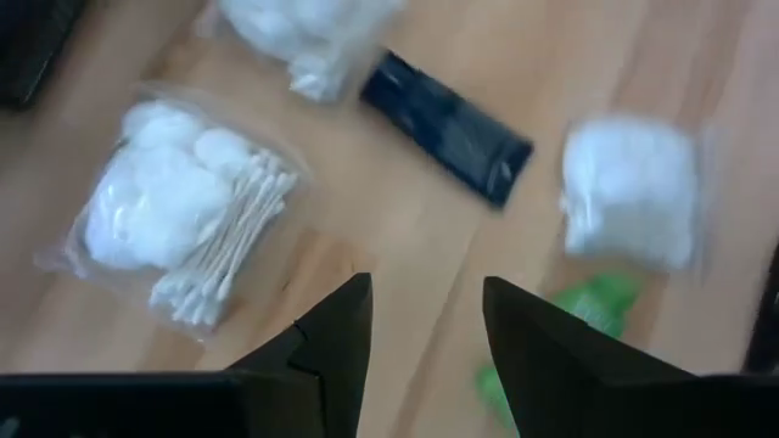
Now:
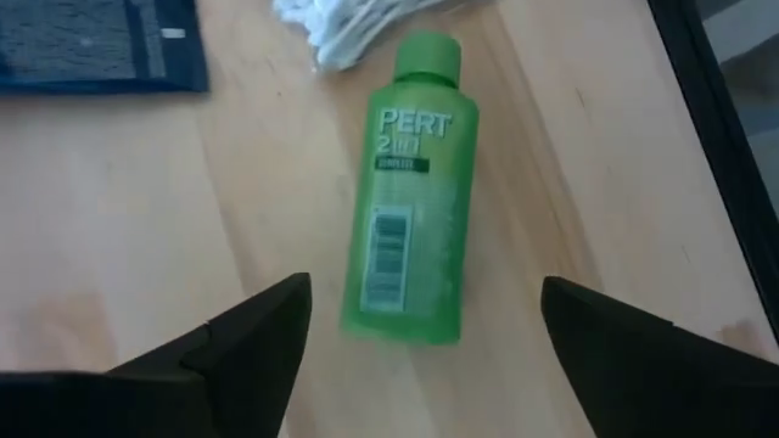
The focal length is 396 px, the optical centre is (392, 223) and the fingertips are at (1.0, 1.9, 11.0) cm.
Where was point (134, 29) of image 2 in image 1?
[492, 158]
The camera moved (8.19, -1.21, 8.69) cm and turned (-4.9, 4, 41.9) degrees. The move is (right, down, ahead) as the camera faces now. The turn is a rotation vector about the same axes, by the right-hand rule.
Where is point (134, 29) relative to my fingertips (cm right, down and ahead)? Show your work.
Match in image 1: (492, 158)
Lens distortion: small
With the camera's turn undone = (492, 158) rotated by (4.9, -4, -41.9) degrees = (386, 85)
Shift in x = 386 - 134 = 252 px
Pixels from centre = 386 - 392 = -6 px
Depth = (focal length × move right - pixels from centre × move ahead) / shift = (396 × 8.19 - (-6) × 8.69) / 252 = (3243.24 - (-52.14)) / 252 = 3295.38 / 252 = 13.1 cm
Right of the camera ≈ -8.7 cm
Down from the camera ≈ -6.5 cm
From the fingertips = (right, down, depth) - fingertips = (-8.7, -6.5, 13.1) - (1.0, 1.9, 11.0) = (-9.7, -8.4, 2.1) cm
Is that point where the fingertips would close? no
